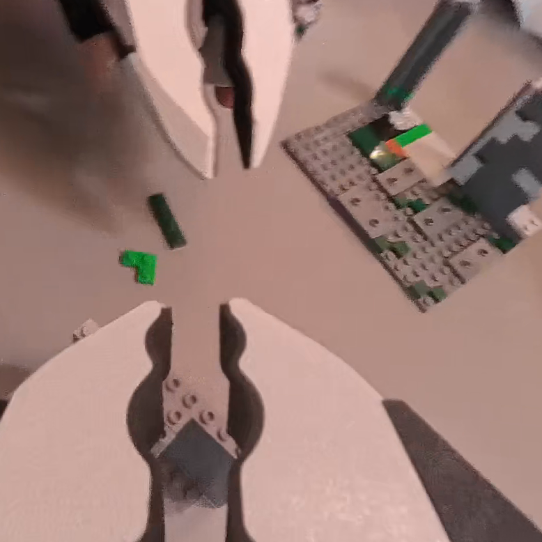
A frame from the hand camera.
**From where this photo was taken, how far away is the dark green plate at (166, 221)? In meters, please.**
About 0.287 m from the camera.

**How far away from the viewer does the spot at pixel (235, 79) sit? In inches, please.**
9.4 in, roughly.

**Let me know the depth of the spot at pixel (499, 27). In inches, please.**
Close to 19.2 in.

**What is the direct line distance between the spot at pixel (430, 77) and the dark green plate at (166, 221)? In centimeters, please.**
Around 23.7 cm, point to point.

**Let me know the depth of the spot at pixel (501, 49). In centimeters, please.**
It's about 47.2 cm away.

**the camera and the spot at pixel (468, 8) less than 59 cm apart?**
yes

